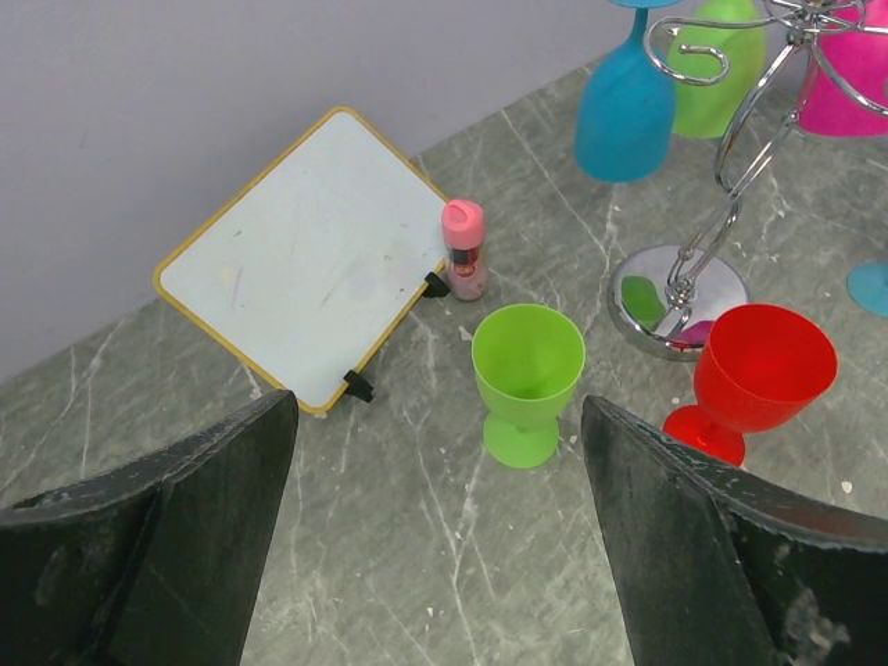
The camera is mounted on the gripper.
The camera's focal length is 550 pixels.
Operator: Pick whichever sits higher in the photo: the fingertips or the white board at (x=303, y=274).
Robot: The white board at (x=303, y=274).
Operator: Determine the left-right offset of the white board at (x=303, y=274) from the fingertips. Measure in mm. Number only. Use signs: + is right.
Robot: -151
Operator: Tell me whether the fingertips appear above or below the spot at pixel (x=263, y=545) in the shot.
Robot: Above.
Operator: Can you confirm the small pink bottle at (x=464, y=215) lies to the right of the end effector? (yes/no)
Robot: Yes.
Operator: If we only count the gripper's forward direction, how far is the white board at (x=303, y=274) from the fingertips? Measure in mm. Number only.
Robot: 331
